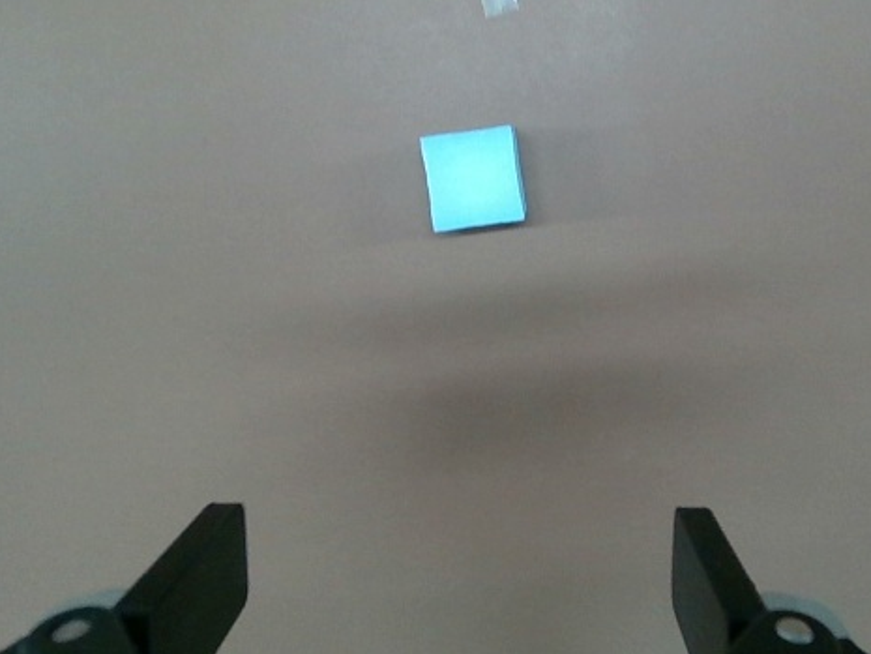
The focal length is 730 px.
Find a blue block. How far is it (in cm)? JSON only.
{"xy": [474, 180], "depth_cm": 45.9}
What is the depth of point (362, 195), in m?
0.524
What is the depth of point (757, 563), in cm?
56.2
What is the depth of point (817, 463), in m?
0.547
